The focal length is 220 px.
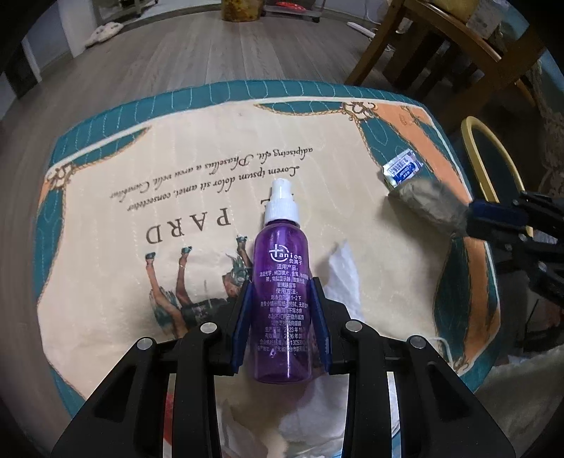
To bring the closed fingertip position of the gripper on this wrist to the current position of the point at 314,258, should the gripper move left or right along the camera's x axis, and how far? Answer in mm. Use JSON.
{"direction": "right", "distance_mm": 23}

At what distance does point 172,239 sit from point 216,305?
0.054m

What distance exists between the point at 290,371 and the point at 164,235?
11.5cm

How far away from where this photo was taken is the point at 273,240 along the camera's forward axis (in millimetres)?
115

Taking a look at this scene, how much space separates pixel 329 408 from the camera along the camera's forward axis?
3.74 inches

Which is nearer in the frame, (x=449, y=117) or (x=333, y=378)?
(x=333, y=378)

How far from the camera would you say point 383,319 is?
5.60 inches

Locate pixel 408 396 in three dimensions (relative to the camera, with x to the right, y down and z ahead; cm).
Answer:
(4.1, 5.4, 4.7)

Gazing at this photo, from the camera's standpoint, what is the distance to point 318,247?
15.1cm

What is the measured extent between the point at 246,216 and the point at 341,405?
14.0 centimetres

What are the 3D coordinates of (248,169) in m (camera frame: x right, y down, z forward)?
(-0.026, -0.048, 0.157)

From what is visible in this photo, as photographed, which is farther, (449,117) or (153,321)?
(449,117)

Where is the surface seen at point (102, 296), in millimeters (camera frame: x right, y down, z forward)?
(-128, 45, 110)

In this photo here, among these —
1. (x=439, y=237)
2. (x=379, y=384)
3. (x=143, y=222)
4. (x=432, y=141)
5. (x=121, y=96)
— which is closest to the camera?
(x=379, y=384)

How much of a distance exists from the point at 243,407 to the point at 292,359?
0.220 feet

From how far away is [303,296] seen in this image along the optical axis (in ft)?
0.345

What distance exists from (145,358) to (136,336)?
0.078m

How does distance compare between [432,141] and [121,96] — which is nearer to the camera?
[432,141]

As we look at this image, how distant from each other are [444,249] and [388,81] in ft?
2.749

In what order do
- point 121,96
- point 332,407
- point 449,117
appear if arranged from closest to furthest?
point 332,407
point 449,117
point 121,96

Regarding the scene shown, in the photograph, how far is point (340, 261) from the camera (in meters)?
0.129

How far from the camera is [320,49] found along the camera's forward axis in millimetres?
637

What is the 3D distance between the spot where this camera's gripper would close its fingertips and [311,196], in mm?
73

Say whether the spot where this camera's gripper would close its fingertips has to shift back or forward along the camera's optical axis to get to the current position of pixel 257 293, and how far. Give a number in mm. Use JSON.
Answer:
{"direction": "back", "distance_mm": 25}

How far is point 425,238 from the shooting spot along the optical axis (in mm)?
170

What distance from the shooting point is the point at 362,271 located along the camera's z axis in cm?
15.1

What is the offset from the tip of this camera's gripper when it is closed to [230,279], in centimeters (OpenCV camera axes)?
(-3.3, -0.5, 0.4)
